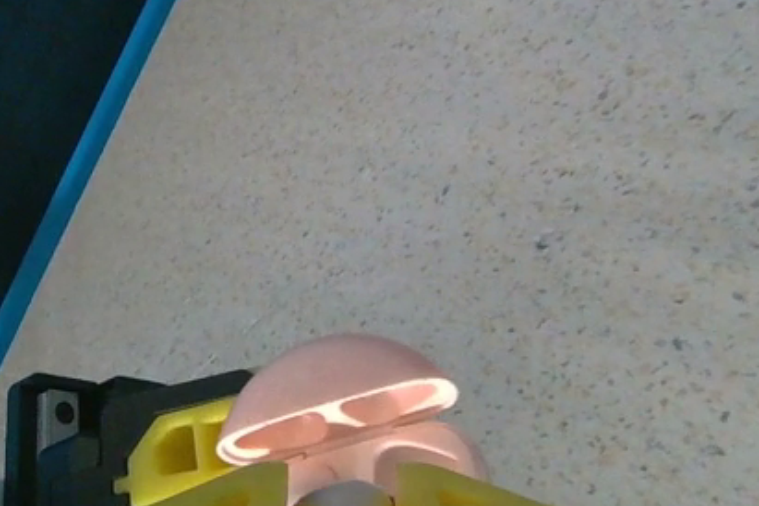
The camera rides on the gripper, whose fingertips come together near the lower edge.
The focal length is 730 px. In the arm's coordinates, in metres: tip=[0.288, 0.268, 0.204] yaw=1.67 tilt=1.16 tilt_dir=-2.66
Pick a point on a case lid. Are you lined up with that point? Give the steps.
Case lid: at (335, 390)
Going straight down, the gripper lands at: (342, 499)
Offset right in the image ≈ -0.021 m
Offset up in the image ≈ 0.025 m
Image right, in the arm's axes = (cos(yaw), sin(yaw)) = (cos(1.67), sin(1.67)) = (-0.099, 0.995)
Image up, in the arm's axes = (-sin(yaw), cos(yaw)) = (-0.995, -0.099)
Move = offset right × image right + offset up × image up = -0.021 × (-0.099, 0.995) + 0.025 × (-0.995, -0.099) = (-0.023, -0.023) m
Target = tip + move = (0.288, 0.268) + (-0.023, -0.023) = (0.265, 0.245) m
Distance to move = √((-0.023)² + (-0.023)²) = 0.033 m
Lined up (within 0.02 m)? 0.033 ≥ 0.02, so no
